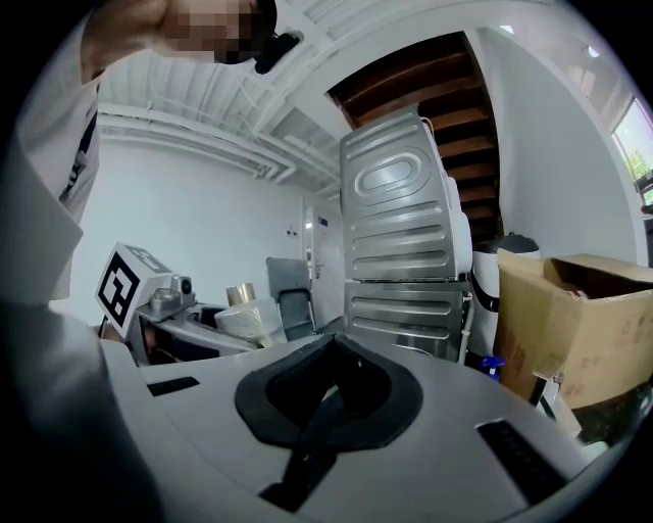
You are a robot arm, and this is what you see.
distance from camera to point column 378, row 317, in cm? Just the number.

61.2

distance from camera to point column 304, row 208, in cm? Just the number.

241.4

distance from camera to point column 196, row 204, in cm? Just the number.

124.8

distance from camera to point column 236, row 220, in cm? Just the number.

159.3

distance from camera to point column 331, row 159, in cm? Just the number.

173.7

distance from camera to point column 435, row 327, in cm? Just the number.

46.6

